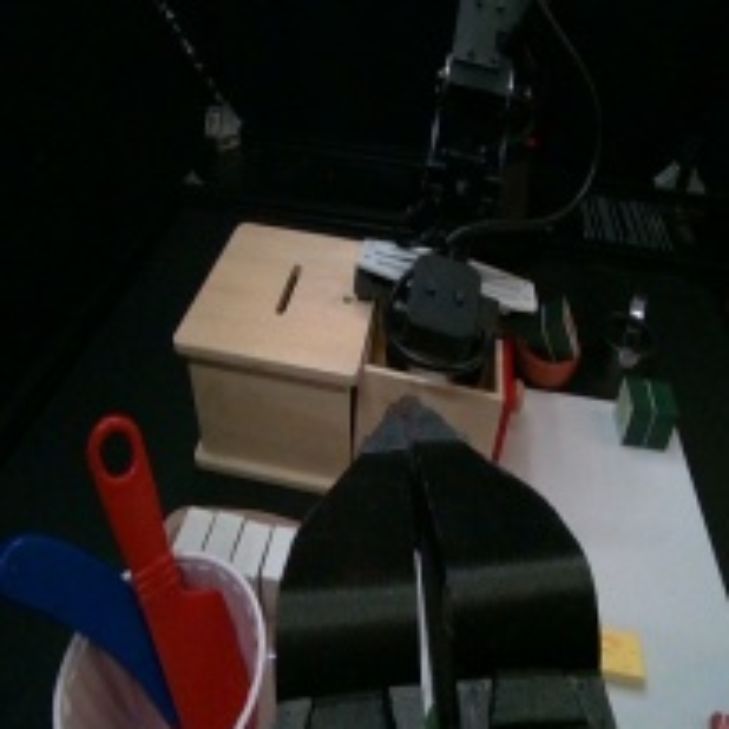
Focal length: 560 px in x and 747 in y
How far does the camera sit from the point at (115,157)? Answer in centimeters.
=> 71.0 centimeters
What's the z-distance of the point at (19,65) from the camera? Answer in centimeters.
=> 54.6 centimeters
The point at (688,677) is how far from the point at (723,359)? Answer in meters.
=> 0.338 meters
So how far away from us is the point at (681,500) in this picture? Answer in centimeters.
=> 48.6 centimeters
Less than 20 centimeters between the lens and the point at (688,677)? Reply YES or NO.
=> NO
